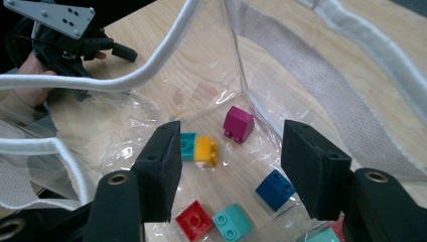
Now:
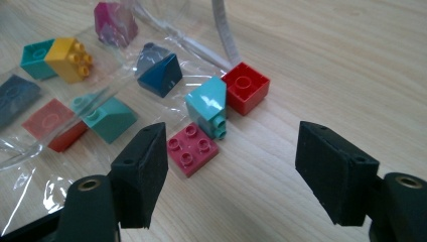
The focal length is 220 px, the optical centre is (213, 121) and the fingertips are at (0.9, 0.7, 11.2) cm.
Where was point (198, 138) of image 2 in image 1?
out of view
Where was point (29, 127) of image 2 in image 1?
[181, 223]
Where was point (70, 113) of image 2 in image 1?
[210, 220]
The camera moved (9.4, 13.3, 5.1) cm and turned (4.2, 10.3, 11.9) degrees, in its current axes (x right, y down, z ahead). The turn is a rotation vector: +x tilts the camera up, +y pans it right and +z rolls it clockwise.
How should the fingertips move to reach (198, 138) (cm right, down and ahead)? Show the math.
Same point in image 1: out of view, so can't triangulate
Depth ≈ 16.6 cm
Right of the camera = (x - centre x) × depth / focal length = (198 - 213) × 16.6 / 220 = -1.1 cm
Down from the camera = (y - centre y) × depth / focal length = (138 - 121) × 16.6 / 220 = 1.3 cm
Offset = (right, down, depth) - fingertips = (-1.1, 1.3, 16.6) - (0.9, 0.7, 11.2) = (-2.0, 0.6, 5.4) cm
Between the fingers? no
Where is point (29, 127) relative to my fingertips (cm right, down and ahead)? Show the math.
Same point in image 1: (181, 223)
Lens distortion: small
Corrected for the turn = (181, 223) rotated by (-4.2, -10.3, -11.9) degrees = (163, 256)
Disparity in x = 163 - 29 = 134 px
Pixels from centre = 163 - 213 = -50 px
Depth = (focal length × move right - pixels from centre × move ahead) / disparity = (220 × 9.4 - (-50) × 5.1) / 134 = (2068 - (-255)) / 134 = 2323 / 134 = 17.3 cm
Right of the camera = (x - centre x) × depth / focal length = (29 - 213) × 17.3 / 220 = -14.5 cm
Down from the camera = (y - centre y) × depth / focal length = (127 - 121) × 17.3 / 220 = 0.5 cm
Offset = (right, down, depth) - fingertips = (-14.5, 0.5, 17.3) - (0.9, 0.7, 11.2) = (-15.4, -0.2, 6.1) cm
Between the fingers? no
